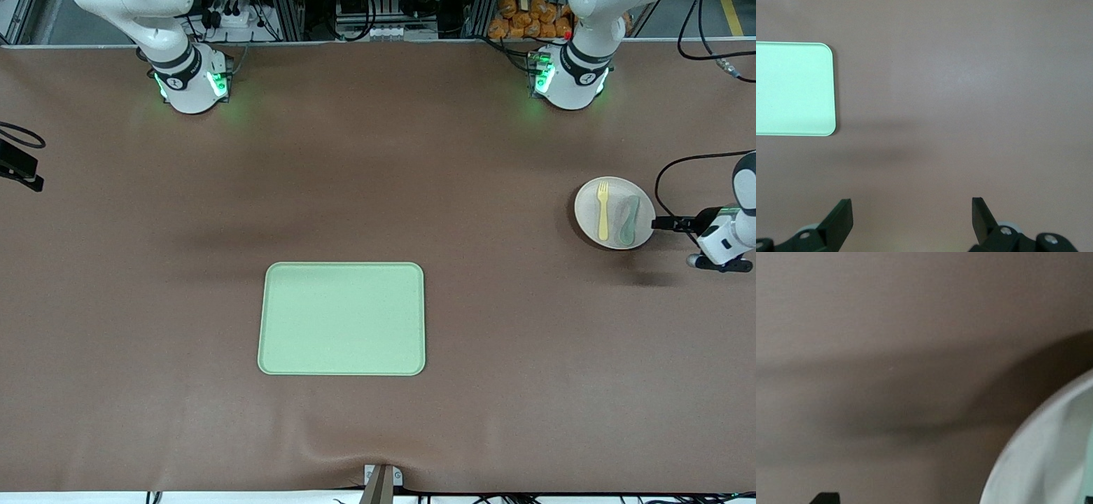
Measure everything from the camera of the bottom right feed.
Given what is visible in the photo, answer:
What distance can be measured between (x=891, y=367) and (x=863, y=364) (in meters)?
0.012

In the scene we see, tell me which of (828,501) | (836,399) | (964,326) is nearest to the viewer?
(828,501)

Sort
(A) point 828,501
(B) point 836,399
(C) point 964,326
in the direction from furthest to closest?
1. (B) point 836,399
2. (C) point 964,326
3. (A) point 828,501

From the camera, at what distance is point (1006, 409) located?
0.199 m

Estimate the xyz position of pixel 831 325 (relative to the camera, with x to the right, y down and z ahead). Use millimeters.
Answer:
(-37, -22, 176)

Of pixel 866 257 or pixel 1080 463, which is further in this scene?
pixel 1080 463

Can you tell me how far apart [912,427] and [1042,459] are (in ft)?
0.229

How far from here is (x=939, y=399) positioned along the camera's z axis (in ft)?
0.643

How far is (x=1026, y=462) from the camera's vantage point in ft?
0.683

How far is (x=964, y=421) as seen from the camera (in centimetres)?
20.3

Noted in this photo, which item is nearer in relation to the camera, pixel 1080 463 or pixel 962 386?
pixel 962 386

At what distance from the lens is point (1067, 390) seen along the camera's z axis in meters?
0.177

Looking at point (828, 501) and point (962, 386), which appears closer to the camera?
point (828, 501)

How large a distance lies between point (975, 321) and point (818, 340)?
6.6cm

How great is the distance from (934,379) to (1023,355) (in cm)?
4.2

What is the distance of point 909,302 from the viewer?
0.169 m

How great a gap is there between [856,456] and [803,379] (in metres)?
0.049

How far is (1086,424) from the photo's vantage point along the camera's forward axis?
0.660 ft

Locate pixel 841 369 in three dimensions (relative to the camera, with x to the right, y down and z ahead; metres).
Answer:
(-0.035, -0.004, 0.186)

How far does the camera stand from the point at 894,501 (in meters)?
0.230

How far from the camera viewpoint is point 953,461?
0.711ft

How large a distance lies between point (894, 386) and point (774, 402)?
54mm

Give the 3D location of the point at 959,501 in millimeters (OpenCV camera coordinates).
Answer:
(20, 69, 233)
